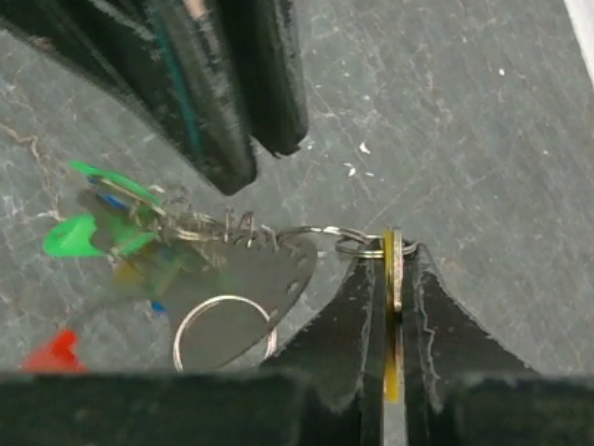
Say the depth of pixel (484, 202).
59.0 centimetres
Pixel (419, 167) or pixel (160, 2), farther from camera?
pixel (419, 167)
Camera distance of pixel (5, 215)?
40.9 centimetres
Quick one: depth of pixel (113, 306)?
42.9 centimetres
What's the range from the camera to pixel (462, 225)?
57.2 centimetres
